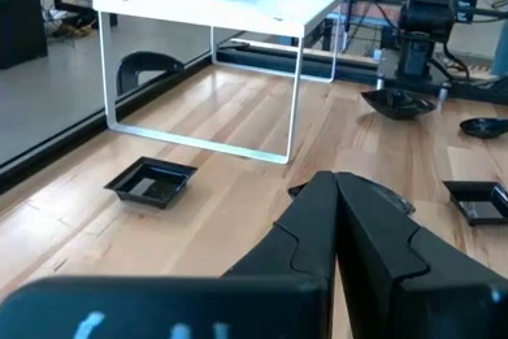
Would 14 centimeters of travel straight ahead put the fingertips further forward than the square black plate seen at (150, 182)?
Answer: no
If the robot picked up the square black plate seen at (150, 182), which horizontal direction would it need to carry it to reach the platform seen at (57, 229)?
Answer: left
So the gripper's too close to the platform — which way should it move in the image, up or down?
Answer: up
